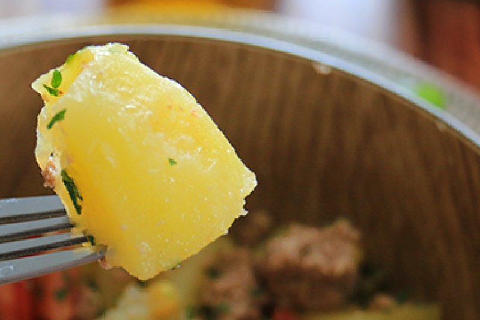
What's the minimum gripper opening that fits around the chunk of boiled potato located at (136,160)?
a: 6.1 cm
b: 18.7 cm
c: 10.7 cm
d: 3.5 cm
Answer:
d
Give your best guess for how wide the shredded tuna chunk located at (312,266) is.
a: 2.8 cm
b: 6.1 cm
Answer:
a
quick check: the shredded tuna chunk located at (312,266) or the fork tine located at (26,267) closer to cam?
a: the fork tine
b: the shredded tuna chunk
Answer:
a
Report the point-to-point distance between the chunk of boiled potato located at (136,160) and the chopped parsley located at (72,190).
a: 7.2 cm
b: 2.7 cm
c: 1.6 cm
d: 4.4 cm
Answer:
c
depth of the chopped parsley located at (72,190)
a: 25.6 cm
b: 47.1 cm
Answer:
a
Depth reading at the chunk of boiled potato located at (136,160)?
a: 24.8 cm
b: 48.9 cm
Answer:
a
